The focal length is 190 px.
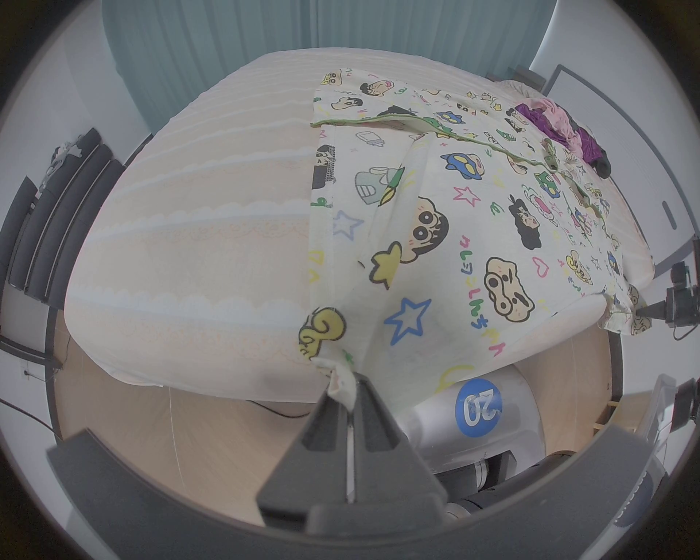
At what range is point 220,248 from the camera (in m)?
0.117

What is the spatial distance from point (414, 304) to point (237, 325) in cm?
10.1

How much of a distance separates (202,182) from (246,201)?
2.83 inches

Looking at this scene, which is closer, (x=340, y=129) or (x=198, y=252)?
(x=198, y=252)

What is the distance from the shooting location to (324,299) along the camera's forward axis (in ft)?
0.347

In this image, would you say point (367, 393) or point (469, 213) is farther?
point (469, 213)

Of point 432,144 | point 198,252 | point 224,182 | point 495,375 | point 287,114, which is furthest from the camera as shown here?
point 495,375

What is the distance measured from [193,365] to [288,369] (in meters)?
0.063

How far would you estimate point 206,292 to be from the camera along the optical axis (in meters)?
0.103

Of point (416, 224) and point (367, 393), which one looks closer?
point (367, 393)

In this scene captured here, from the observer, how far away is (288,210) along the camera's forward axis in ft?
0.425

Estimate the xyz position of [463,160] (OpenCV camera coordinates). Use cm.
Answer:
(11.9, -12.3, 15.8)

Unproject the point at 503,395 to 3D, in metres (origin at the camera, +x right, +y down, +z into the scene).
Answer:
(0.261, 0.196, 0.230)

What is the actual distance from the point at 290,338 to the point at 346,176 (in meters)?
0.129

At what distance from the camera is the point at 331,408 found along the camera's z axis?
6.6cm

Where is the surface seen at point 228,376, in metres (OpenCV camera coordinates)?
(-0.072, 0.058, 0.094)

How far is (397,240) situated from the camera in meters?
0.106

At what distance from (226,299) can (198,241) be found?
0.195 feet

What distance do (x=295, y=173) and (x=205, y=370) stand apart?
0.162 meters

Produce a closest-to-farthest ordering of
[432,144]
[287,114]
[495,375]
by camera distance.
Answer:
[432,144], [287,114], [495,375]

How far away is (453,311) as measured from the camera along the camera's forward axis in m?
0.099

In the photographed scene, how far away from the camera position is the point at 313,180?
0.141m

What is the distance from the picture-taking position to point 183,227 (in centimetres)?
12.4
